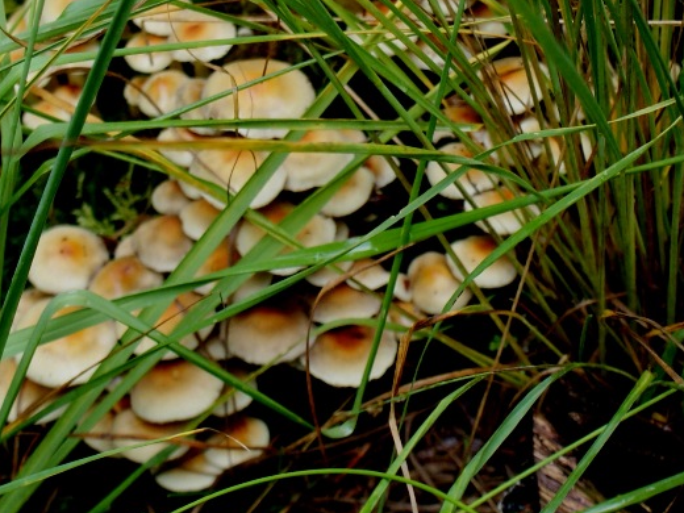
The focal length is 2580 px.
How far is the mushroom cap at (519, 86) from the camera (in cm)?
122.0
